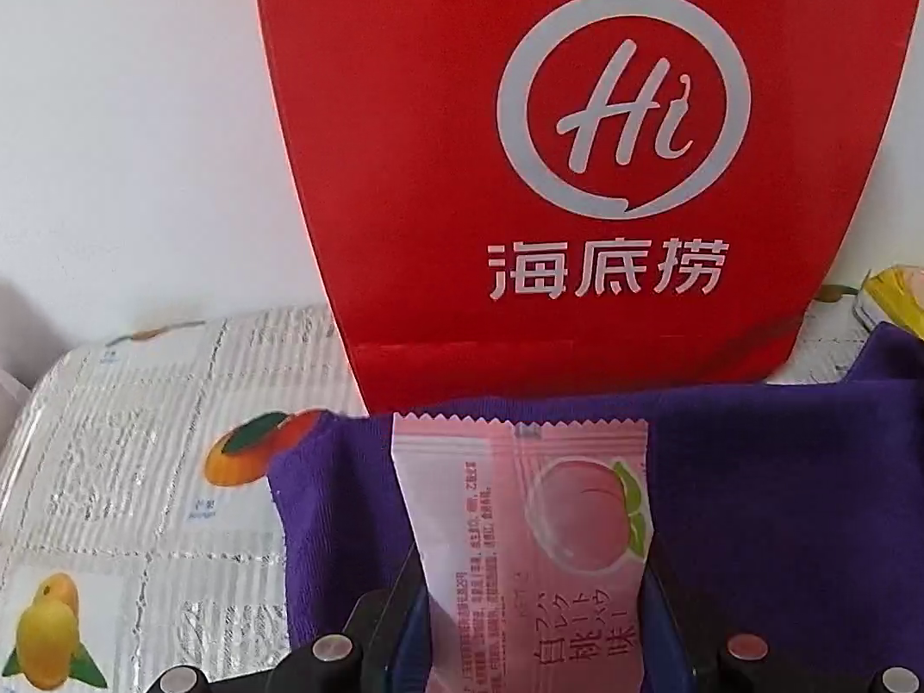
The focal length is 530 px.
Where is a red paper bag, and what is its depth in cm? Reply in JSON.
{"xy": [587, 72], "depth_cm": 13.6}
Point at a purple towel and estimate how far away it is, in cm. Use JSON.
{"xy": [850, 523], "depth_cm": 22.4}
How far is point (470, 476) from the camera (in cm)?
10.0
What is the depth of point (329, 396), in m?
0.273
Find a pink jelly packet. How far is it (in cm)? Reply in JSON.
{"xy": [529, 520], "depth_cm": 9.9}
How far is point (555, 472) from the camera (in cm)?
10.4
